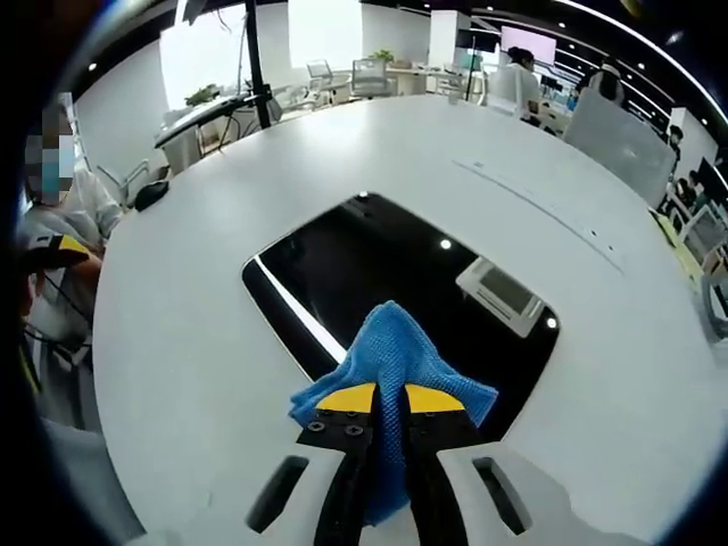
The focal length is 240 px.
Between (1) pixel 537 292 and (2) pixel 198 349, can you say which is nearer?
(2) pixel 198 349

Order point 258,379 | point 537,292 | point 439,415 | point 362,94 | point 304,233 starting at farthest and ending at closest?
point 362,94 > point 304,233 > point 537,292 > point 258,379 > point 439,415

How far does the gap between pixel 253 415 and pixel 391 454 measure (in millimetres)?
100

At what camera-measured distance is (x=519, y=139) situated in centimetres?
47.7

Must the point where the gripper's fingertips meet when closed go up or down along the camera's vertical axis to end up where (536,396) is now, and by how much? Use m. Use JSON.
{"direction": "down", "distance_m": 0.032}

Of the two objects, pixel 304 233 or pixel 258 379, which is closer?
pixel 258 379

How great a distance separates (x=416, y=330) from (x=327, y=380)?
0.058 meters

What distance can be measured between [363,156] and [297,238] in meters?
0.203

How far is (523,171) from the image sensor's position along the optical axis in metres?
0.345

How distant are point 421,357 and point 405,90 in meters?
5.088

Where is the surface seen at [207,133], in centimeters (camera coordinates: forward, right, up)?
(275.0, -287.0, 245.3)

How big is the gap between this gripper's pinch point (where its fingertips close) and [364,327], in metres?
0.034

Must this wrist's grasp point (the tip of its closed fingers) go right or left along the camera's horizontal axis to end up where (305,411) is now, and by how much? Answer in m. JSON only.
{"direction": "left", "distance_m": 0.050}

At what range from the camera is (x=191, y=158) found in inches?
53.28

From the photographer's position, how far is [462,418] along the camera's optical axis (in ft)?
0.252

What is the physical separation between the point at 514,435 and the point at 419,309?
119 millimetres

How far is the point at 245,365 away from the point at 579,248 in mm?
382

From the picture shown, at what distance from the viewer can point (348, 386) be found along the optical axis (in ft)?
0.387

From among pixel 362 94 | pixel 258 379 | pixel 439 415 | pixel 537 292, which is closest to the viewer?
pixel 439 415

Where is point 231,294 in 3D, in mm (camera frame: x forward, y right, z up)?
(188, -131, -14)

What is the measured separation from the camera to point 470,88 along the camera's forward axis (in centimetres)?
305.4

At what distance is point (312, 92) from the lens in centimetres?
325.9

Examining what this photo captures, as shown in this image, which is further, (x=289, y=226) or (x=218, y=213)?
(x=218, y=213)

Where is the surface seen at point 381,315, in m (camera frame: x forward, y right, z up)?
(0.139, 0.003, -0.022)

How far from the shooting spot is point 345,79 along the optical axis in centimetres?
291.0

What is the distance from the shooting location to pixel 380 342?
128 millimetres

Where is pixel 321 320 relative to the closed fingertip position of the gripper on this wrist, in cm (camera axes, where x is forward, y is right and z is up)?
(4.2, -5.2, 2.5)
